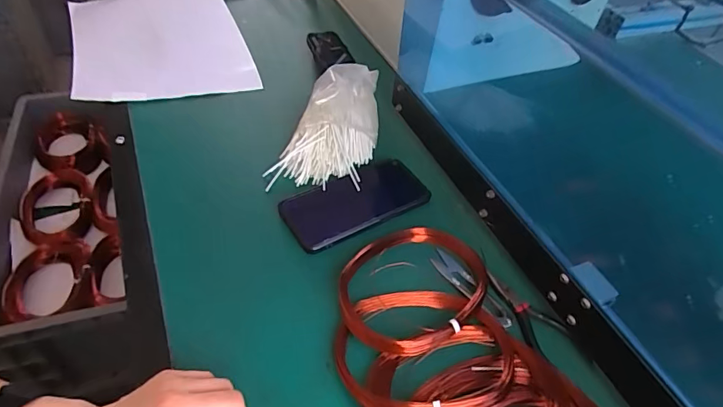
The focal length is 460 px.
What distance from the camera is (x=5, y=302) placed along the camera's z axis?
720mm

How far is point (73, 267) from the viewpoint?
811 millimetres

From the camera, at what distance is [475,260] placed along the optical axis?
1.564 feet

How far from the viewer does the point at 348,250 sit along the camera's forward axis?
1.549ft

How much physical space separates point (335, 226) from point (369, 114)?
187 mm

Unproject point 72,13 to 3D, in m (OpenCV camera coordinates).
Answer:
(-0.489, -0.321, 0.762)

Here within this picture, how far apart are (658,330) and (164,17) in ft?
2.712

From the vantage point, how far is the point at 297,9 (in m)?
0.822

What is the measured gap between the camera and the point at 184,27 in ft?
2.431

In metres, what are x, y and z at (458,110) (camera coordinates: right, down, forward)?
(0.131, -0.125, 0.617)

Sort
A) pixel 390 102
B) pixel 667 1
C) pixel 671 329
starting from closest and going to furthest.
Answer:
pixel 671 329, pixel 390 102, pixel 667 1

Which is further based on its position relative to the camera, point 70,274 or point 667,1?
point 667,1

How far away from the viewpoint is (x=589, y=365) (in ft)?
1.348

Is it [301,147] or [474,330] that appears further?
[301,147]

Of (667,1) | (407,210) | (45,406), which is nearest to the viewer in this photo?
(45,406)

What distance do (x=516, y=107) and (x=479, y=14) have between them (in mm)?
142

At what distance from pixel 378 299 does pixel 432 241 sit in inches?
3.83

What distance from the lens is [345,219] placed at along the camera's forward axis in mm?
489

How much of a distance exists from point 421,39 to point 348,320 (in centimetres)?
43.6

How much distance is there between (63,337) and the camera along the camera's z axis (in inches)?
26.14

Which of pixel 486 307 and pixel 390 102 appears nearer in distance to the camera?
pixel 486 307

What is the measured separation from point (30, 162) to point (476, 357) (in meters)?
1.038

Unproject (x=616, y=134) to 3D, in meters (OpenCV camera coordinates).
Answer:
(0.340, -0.092, 0.615)
